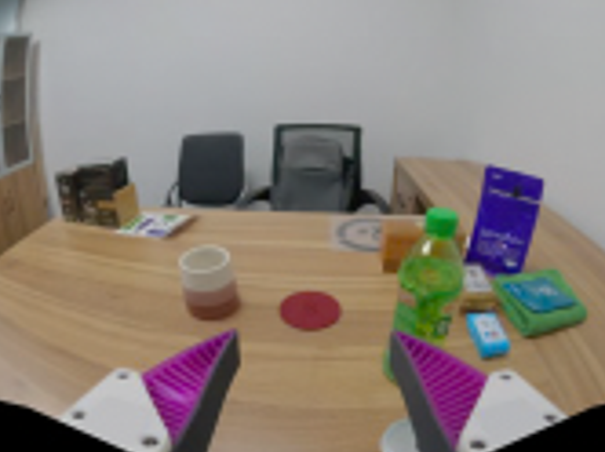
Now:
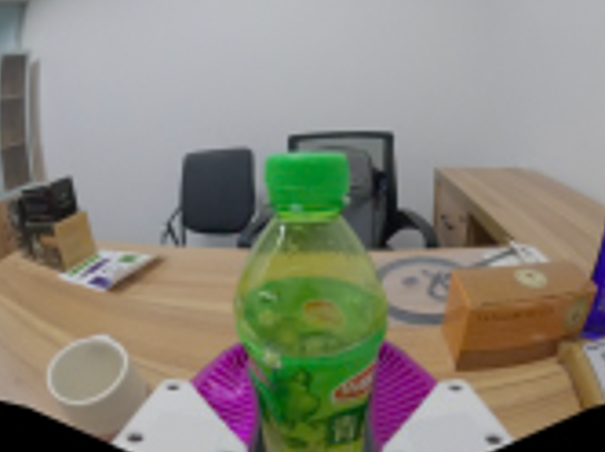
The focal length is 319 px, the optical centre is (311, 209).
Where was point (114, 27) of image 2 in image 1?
[118, 16]
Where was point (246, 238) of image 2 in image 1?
[239, 207]
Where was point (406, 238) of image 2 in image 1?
[367, 210]
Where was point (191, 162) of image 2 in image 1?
[188, 143]
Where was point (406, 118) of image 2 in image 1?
[374, 113]
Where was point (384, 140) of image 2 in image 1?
[354, 133]
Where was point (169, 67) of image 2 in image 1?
[169, 57]
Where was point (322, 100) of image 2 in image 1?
[303, 94]
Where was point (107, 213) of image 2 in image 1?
hidden
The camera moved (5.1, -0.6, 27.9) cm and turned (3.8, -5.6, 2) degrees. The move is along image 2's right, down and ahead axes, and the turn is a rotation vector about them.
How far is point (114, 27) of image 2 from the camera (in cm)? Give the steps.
Match in image 1: (118, 16)
Lens distortion: too large to triangulate
Depth by eye ≈ 144.5 cm
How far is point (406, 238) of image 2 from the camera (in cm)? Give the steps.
Match in image 1: (367, 210)
Lens distortion: small
With the camera's turn undone = (367, 210) rotated by (-3.8, 5.6, -2) degrees = (400, 229)
Disparity in y = 229 − 238 = -9 px, too small to triangulate
Depth by eye ≈ 158.0 cm
